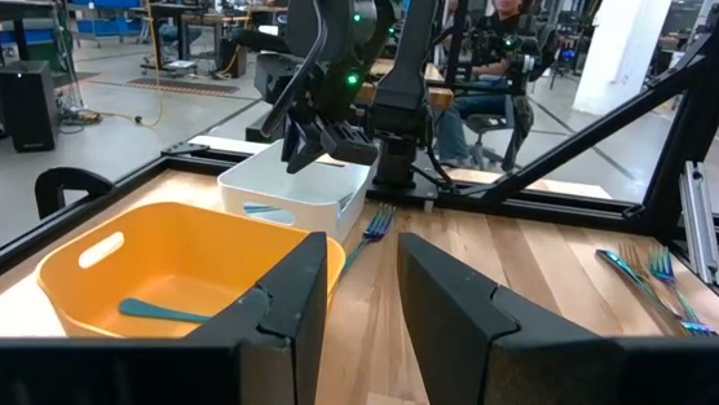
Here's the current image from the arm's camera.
Input: Is the direct distance between the sharp blue handle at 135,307 and the gripper's fingertips over 0.21 metres?
(a) Yes
(b) No
Output: a
Input: Which way — right or left — should the gripper move to back off from the orange bin at 177,255?
(a) left
(b) right
Output: b
Input: If the gripper moves 0.61 metres straight forward, do its fingertips overshoot the position level with the orange bin at 177,255?
(a) Yes
(b) No
Output: a
Input: Approaching the orange bin at 177,255: gripper down or up in the image?
(a) down
(b) up
Output: a
